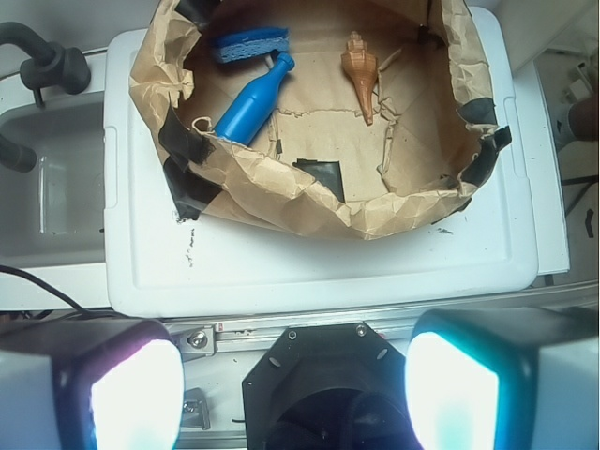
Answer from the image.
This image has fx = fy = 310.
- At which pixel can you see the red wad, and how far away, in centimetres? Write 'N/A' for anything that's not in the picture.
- N/A
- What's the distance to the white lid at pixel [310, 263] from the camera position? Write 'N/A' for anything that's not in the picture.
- The camera is separated from the white lid at pixel [310, 263] by 29.5 centimetres.
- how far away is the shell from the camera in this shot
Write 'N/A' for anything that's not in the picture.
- The shell lies at roughly 28.5 centimetres from the camera.
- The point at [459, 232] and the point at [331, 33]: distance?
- Measured in 3D, the distance from the point at [459, 232] to the point at [331, 33] is 23.4 centimetres.
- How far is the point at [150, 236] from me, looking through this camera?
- The point at [150, 236] lies at roughly 30.4 centimetres from the camera.
